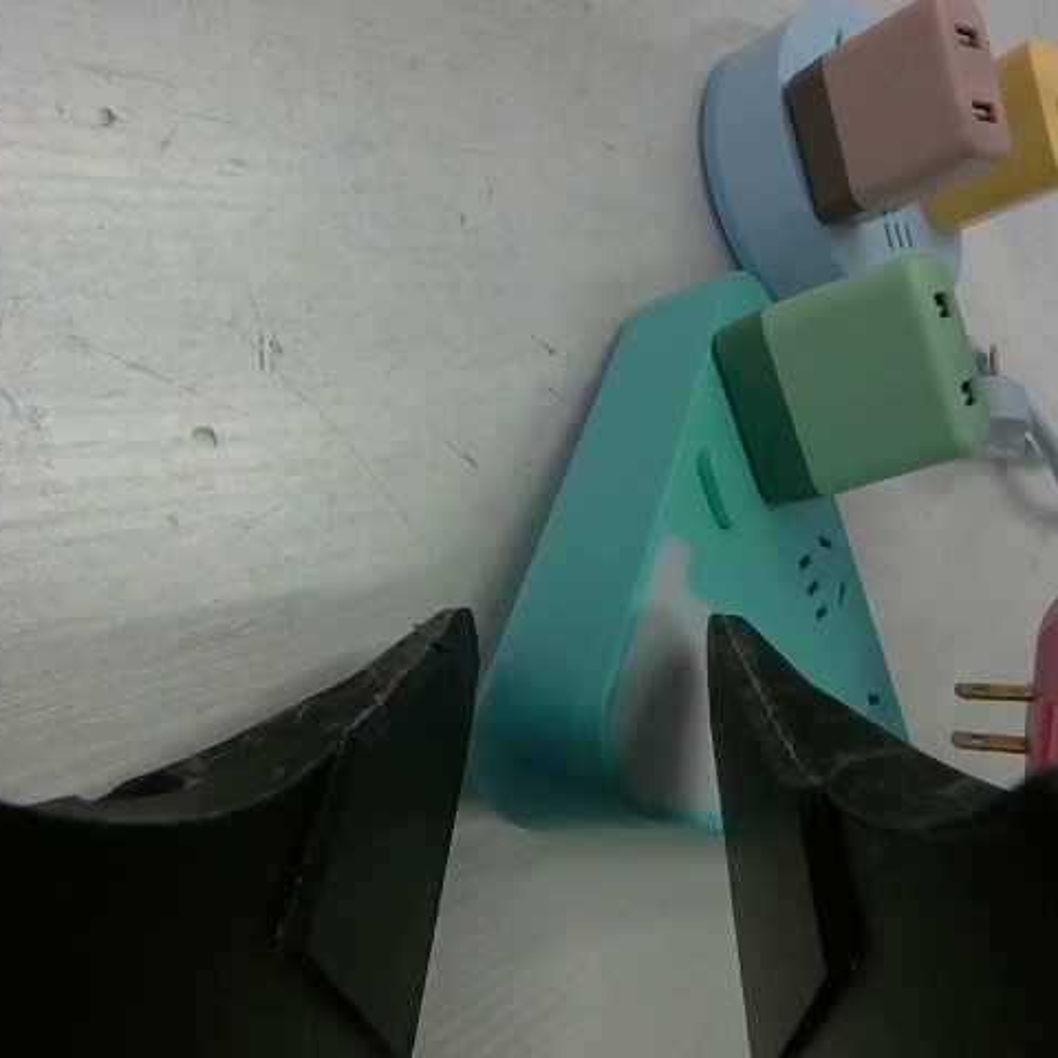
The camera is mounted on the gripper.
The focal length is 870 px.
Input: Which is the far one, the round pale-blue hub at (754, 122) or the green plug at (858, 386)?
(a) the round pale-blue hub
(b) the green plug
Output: (a)
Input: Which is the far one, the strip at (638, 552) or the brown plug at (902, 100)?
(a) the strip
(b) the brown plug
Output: (b)
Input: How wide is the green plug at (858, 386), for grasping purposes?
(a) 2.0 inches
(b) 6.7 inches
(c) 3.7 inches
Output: (a)
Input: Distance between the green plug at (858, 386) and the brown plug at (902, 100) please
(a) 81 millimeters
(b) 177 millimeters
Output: (a)
